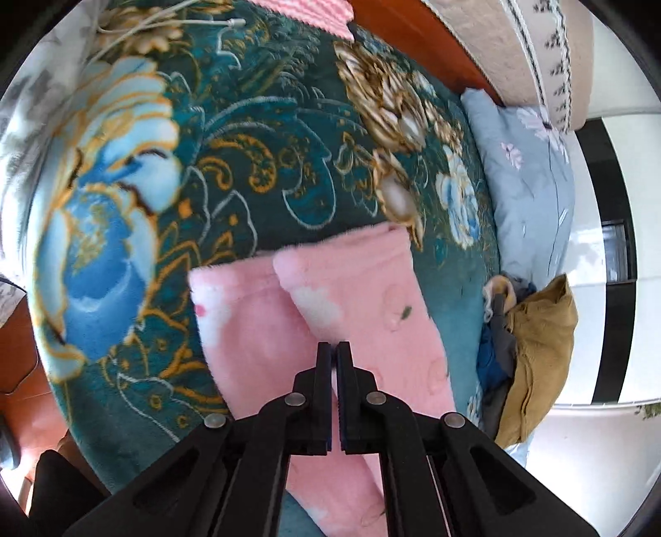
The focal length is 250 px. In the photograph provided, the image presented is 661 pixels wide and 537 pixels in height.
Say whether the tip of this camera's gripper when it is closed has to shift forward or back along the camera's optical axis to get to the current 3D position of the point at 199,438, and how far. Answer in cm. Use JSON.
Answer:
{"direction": "back", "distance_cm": 7.5}

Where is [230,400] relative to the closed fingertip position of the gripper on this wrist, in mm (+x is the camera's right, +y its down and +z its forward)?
(-59, 35, 2)

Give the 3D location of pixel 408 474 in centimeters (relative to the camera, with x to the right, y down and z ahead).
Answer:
(1.9, 4.5, 4.5)

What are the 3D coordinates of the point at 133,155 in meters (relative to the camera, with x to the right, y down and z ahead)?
(-0.117, -0.076, 0.104)

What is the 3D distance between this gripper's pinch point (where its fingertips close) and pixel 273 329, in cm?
3.7

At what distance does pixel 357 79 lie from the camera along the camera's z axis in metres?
0.249

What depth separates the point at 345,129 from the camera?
228 mm

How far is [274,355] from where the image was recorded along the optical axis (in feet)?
0.478

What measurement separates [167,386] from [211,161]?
14.3 centimetres

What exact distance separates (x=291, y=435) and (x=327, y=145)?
0.227 metres

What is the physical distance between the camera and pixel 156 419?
0.353 ft

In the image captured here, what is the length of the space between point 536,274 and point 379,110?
741 mm

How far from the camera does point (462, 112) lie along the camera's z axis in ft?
1.697

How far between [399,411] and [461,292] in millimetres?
360

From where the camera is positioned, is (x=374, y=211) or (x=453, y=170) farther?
(x=453, y=170)

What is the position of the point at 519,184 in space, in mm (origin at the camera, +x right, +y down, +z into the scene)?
(536, -278, 522)

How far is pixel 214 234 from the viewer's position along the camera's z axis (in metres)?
0.144

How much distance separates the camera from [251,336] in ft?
0.455

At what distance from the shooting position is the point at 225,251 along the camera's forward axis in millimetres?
148

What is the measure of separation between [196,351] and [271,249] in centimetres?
8.4

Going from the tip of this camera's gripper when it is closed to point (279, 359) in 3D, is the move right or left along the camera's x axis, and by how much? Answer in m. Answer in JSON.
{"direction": "left", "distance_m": 0.030}

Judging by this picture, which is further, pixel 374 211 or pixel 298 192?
pixel 374 211

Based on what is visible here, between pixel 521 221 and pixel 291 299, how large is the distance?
0.682 metres

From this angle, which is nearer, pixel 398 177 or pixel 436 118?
pixel 398 177

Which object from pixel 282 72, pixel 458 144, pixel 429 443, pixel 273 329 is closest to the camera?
pixel 429 443

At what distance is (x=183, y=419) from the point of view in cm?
11.8

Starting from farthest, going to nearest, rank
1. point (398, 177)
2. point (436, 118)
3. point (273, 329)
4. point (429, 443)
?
1. point (436, 118)
2. point (398, 177)
3. point (273, 329)
4. point (429, 443)
